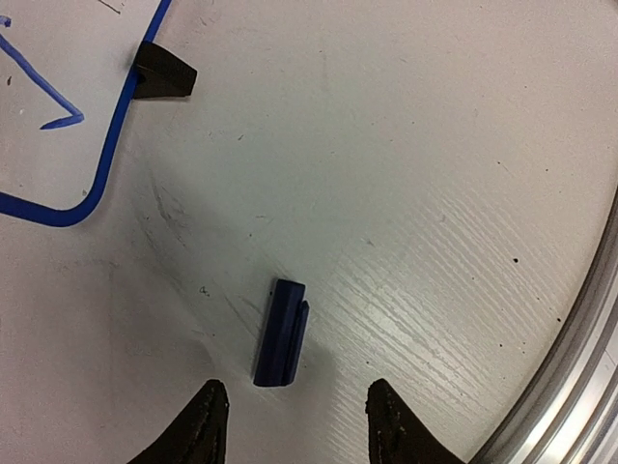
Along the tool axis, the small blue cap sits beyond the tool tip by 2.5 cm.
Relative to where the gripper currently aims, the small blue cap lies 0.7 cm to the left and 0.2 cm up.
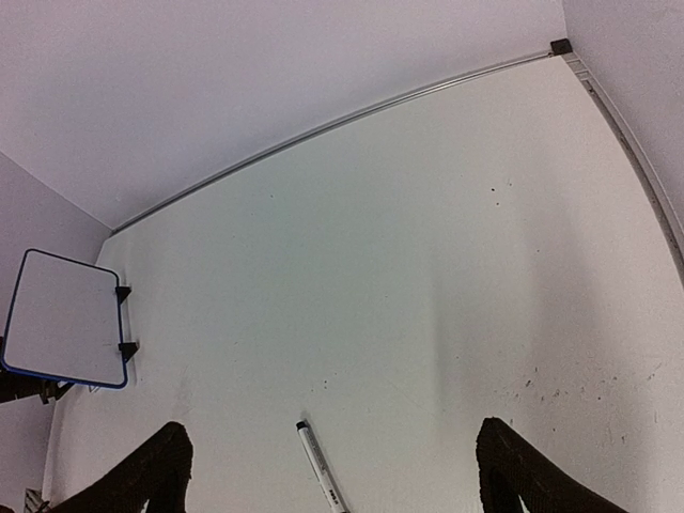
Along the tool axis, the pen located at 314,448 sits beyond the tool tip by 14.6 cm.
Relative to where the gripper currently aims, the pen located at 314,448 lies 2.0 cm to the left and 22.0 cm down.
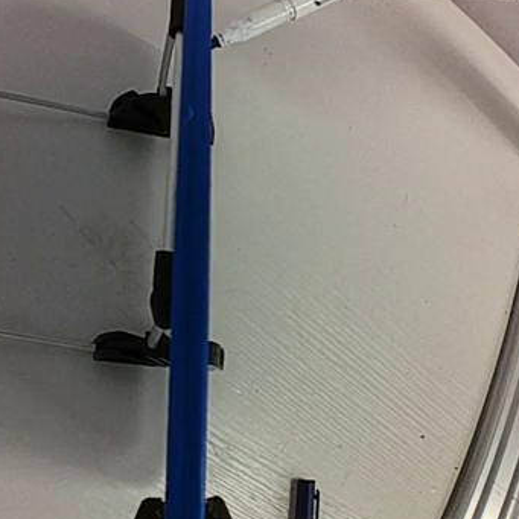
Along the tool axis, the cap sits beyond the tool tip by 12.6 cm.
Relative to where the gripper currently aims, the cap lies 7.2 cm to the right and 17.9 cm down.
